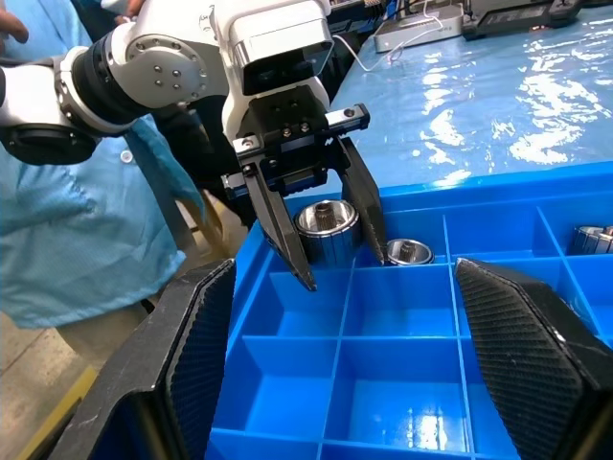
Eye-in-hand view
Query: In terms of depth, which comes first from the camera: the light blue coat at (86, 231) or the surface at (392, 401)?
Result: surface at (392, 401)
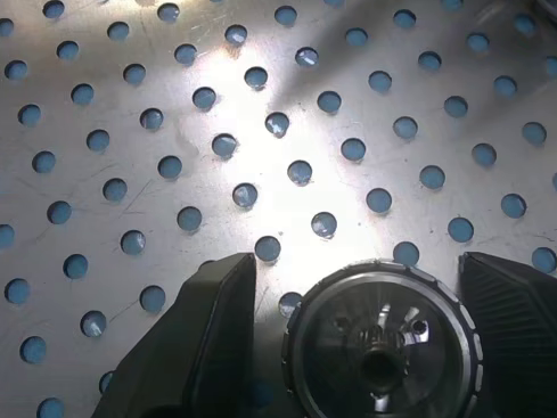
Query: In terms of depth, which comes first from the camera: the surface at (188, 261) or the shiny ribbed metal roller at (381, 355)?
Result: shiny ribbed metal roller at (381, 355)
